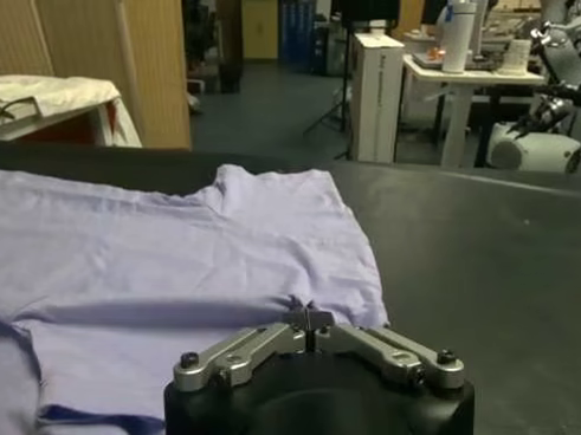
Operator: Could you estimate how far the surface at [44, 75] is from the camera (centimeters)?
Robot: I'd estimate 213.4 cm.
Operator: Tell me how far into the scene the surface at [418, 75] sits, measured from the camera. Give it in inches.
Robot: It's about 47.1 in away.
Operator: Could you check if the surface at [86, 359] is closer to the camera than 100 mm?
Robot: no
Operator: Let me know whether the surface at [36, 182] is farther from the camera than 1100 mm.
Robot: no
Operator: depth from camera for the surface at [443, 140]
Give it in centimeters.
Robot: 318.9 cm, roughly.
